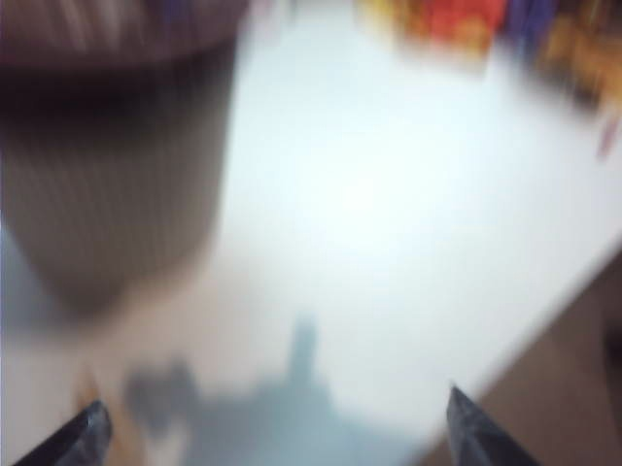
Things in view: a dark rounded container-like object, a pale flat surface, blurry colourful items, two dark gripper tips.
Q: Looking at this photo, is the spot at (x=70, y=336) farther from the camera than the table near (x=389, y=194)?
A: no
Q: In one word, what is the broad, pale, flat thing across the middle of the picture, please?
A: Table
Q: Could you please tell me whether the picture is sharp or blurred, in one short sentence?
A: The picture is blurred.
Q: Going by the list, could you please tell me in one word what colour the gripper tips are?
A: Dark
